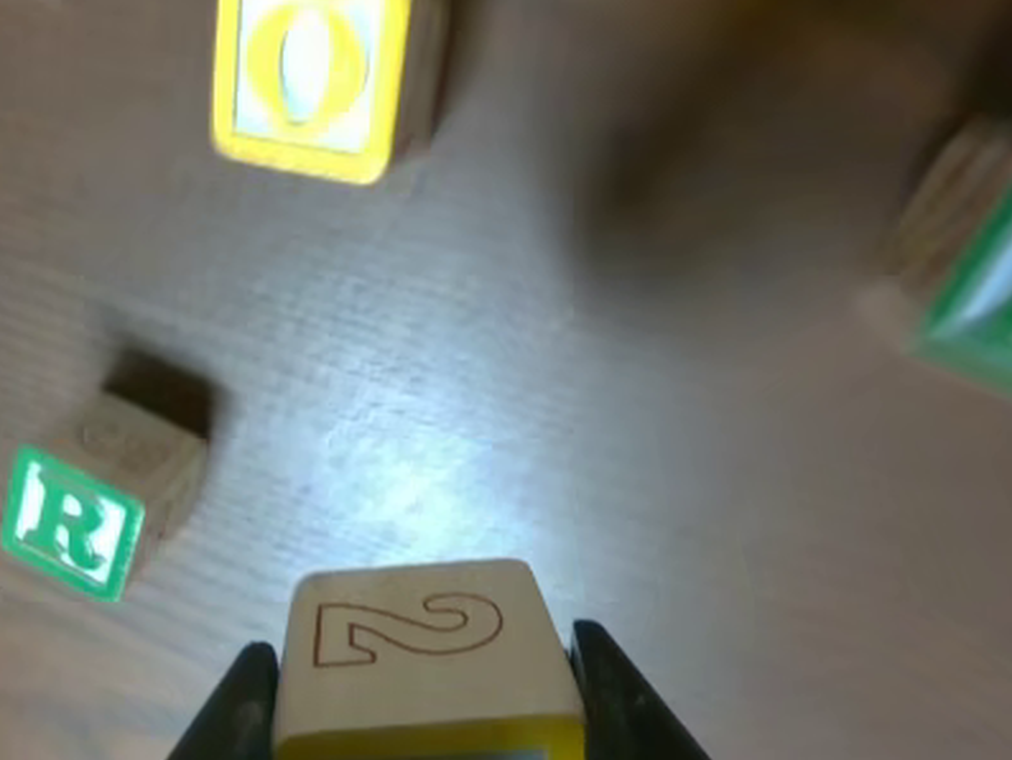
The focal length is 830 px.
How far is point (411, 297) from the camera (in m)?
0.168
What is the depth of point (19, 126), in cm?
17.6
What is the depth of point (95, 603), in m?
0.224
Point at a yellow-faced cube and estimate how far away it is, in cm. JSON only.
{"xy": [429, 717], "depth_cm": 7.3}
